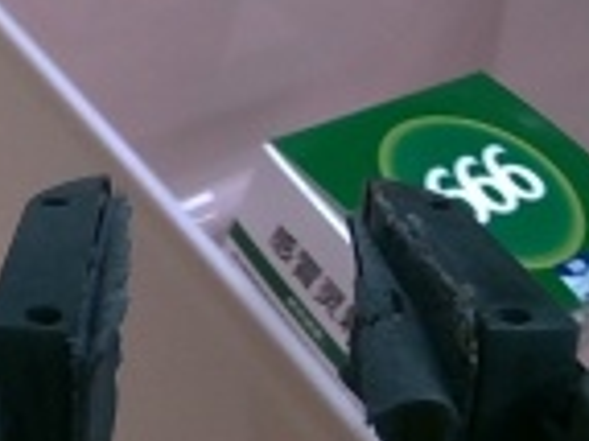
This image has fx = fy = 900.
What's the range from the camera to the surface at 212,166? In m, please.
0.298
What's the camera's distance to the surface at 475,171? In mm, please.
236
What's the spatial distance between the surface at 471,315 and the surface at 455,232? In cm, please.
1.6
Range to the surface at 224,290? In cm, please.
12.7
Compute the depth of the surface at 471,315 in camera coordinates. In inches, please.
3.3
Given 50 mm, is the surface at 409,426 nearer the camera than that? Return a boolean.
false
